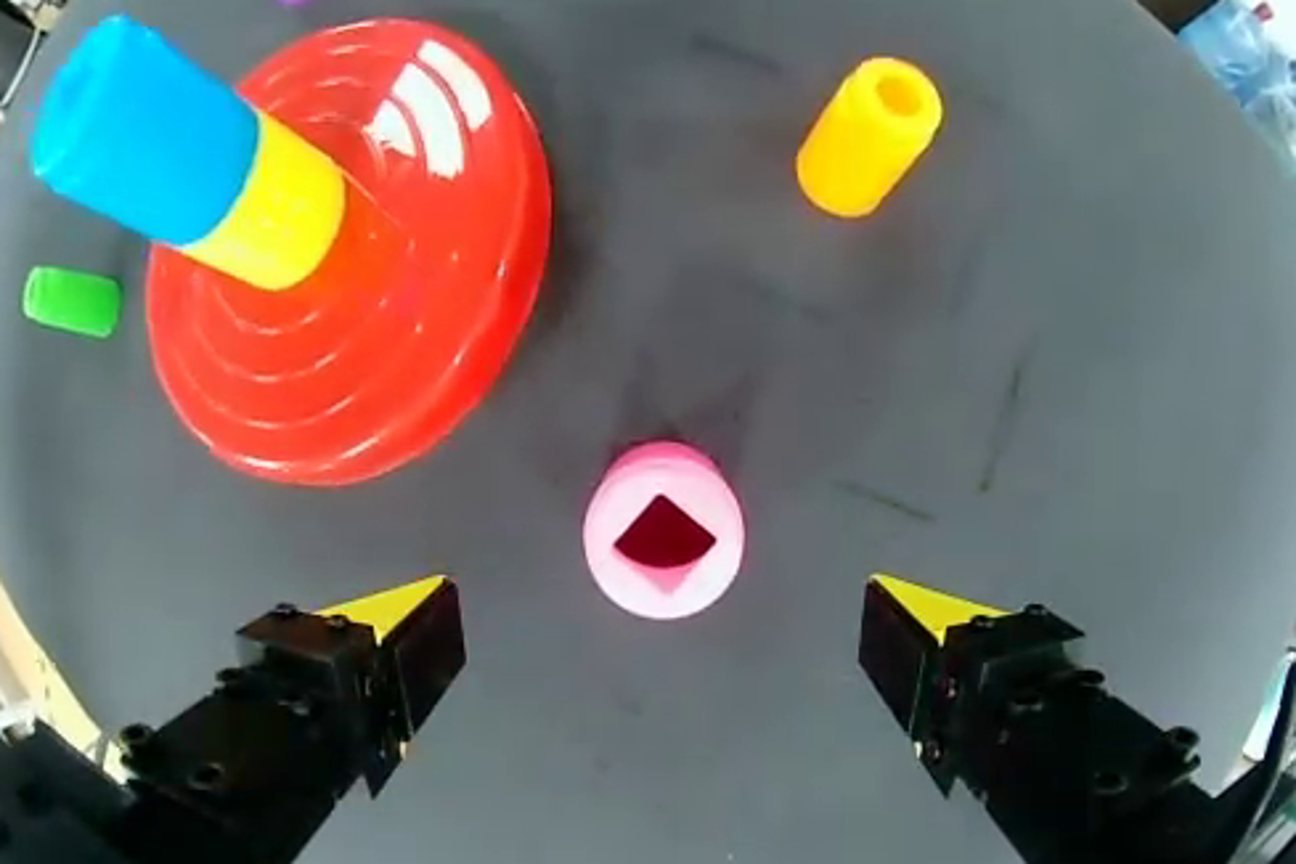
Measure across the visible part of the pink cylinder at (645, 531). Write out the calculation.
Actual span ≈ 3.3 cm
Opposite edges: (584, 531), (743, 531)
Span in pixels = 743 - 584 = 159 px
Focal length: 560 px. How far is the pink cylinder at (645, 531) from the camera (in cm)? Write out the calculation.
Depth = focal length · actual span / span in pixels = 560 · 3.3 / 159 = 11.6 cm
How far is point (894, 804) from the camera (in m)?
0.16
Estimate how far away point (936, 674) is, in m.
0.07
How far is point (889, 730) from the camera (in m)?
0.16
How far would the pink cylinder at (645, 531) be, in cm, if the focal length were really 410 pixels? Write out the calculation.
Depth = focal length · actual span / span in pixels = 410 · 3.3 / 159 = 8.5 cm
